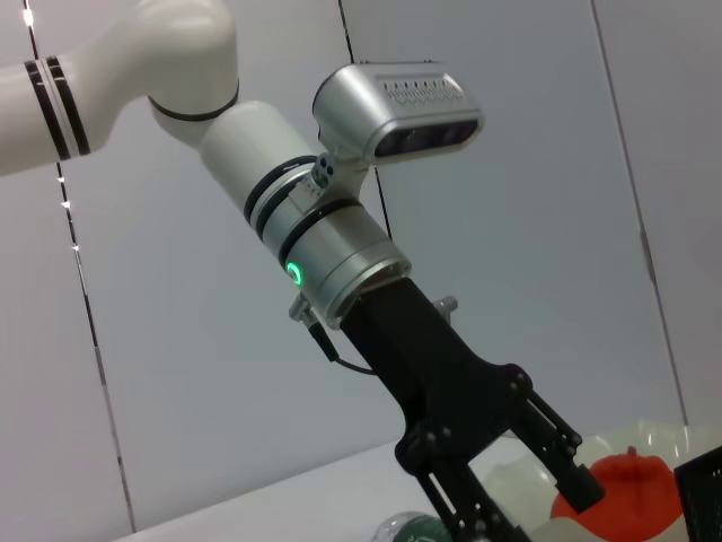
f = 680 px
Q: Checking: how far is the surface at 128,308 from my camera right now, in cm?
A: about 80.5 cm
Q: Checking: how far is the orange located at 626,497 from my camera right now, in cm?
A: about 40.7 cm
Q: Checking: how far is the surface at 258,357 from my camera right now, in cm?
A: about 86.2 cm
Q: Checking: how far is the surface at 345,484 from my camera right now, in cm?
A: about 77.1 cm
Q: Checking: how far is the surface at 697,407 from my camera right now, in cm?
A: about 59.8 cm
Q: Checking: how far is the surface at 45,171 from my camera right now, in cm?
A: about 78.0 cm
